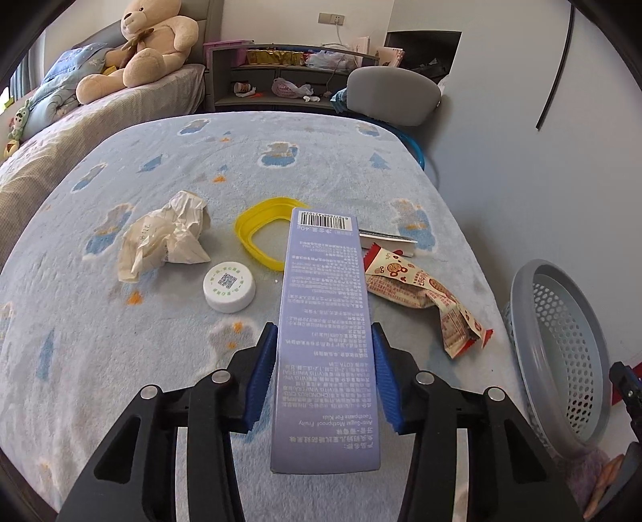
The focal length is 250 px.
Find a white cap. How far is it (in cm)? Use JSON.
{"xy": [228, 287], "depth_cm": 16.6}
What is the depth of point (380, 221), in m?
0.251
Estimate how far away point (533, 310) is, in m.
0.166
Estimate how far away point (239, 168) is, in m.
0.282
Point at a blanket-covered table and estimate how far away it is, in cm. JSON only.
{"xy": [200, 160], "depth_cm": 28.7}
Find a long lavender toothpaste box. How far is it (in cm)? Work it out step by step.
Location: (325, 321)
Endpoints: (277, 341), (372, 341)
Size in pixels = 372 - 277 = 95 px
Actual size ≈ 4.1 cm
Depth = focal length × actual size / size in pixels = 250 × 4.1 / 95 = 10.8 cm
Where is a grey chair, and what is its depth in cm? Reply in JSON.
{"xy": [393, 92], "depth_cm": 65.3}
